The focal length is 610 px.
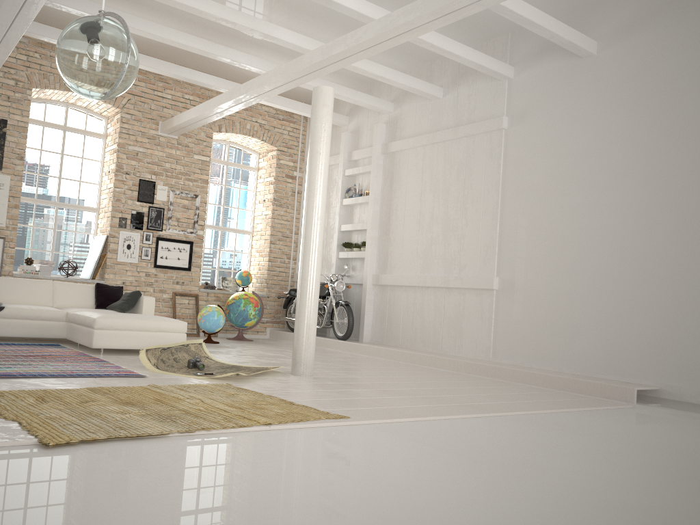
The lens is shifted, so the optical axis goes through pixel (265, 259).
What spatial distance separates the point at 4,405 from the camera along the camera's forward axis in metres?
3.73

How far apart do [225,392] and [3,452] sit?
225 cm

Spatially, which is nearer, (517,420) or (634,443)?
(634,443)

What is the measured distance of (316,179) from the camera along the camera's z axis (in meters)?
6.49

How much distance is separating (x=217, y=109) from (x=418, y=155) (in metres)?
3.31

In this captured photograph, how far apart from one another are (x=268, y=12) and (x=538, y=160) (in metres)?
4.19

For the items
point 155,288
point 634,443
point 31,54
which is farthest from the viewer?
point 155,288

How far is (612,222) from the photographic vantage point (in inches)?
281

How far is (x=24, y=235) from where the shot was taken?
1003 cm

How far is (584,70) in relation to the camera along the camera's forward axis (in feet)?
25.0

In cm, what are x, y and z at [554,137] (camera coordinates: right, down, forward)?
(373, -158, 786)

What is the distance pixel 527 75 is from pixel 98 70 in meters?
6.71

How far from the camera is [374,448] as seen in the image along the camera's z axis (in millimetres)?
3497

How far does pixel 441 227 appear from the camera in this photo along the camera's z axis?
9246 millimetres

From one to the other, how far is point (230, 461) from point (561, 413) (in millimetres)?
3696

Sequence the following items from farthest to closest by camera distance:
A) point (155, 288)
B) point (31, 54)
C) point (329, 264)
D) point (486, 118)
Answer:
point (329, 264)
point (155, 288)
point (31, 54)
point (486, 118)

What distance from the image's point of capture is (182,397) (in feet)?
14.7

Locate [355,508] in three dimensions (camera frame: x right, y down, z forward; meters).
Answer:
(0.36, 1.00, 2.45)

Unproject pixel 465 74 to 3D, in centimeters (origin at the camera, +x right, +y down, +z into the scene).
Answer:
(300, -278, 916)

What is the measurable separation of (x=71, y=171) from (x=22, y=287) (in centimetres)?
303

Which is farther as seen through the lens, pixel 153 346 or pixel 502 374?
pixel 502 374

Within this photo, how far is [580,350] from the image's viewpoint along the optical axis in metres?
7.30

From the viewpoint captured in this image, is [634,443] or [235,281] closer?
[634,443]
